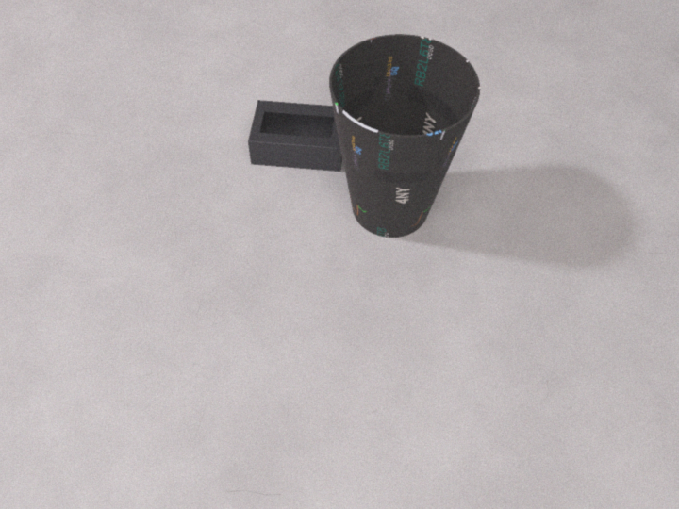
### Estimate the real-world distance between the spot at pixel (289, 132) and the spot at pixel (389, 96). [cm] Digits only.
10

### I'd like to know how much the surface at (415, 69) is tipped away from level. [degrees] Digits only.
82

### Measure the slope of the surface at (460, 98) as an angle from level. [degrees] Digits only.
82

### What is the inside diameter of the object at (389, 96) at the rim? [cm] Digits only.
8

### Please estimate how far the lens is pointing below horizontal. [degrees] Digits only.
55

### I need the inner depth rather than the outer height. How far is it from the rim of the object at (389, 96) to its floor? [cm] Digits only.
11

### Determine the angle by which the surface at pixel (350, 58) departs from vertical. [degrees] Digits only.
8

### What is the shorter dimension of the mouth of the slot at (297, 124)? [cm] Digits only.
2

